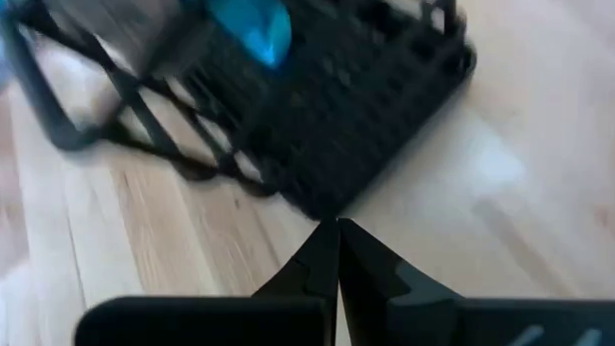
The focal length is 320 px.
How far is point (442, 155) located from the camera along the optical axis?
0.119 metres

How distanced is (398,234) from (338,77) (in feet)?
0.212

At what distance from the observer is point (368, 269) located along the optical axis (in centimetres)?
6.9

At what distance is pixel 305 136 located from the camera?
0.131 meters

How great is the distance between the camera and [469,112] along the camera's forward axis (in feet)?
0.389

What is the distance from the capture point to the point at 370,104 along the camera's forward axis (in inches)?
4.96

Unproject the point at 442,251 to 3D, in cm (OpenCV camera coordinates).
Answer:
(4.7, 2.8, 11.3)

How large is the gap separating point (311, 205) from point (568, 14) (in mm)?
112

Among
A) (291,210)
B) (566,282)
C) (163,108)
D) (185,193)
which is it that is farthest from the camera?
(163,108)

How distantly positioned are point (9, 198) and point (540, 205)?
1.092ft

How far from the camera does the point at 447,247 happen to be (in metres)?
0.112

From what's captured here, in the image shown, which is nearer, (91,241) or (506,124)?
(506,124)

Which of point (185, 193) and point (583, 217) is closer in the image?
point (583, 217)

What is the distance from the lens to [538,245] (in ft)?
0.333

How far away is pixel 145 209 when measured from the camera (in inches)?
7.07

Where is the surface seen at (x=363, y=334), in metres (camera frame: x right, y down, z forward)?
(0.013, 0.037, 0.074)

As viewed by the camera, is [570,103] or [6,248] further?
[6,248]

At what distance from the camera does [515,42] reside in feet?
0.383

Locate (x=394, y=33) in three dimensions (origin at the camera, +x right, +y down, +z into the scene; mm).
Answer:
(34, -55, 128)

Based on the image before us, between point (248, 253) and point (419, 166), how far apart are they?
3.25 inches

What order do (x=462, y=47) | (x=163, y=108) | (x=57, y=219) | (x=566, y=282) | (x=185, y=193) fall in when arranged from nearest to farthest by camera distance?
(x=566, y=282) → (x=462, y=47) → (x=185, y=193) → (x=163, y=108) → (x=57, y=219)

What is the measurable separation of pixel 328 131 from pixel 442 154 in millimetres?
43

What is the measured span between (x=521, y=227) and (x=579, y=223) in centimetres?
1.5
